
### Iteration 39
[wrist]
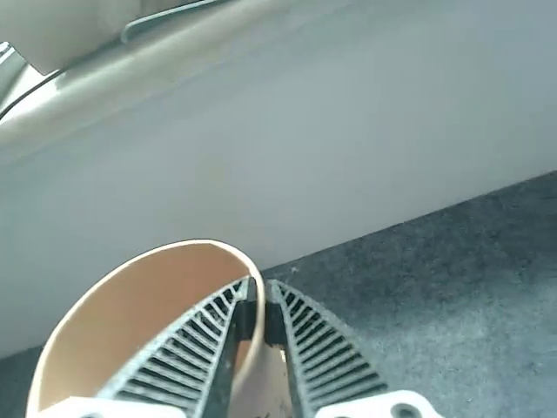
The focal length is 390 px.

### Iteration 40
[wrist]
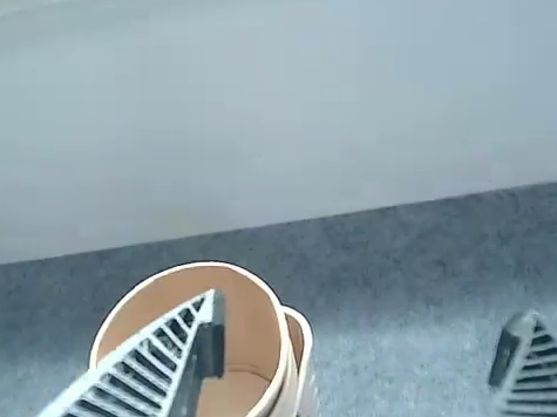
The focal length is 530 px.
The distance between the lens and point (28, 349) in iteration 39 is 49.3cm.
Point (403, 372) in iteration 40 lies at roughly 36.6cm from the camera.
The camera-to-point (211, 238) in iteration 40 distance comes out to 48.3cm.
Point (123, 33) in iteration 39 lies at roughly 24.2cm from the camera.
